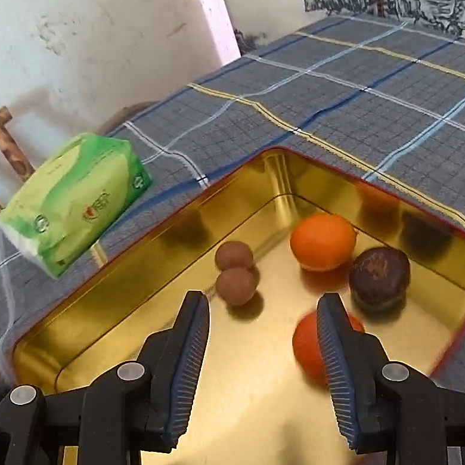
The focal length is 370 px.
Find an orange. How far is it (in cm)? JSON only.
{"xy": [323, 239], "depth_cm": 21.6}
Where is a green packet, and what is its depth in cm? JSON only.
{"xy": [78, 193], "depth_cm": 28.5}
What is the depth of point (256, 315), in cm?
22.5
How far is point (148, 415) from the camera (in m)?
0.067
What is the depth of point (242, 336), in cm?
21.6
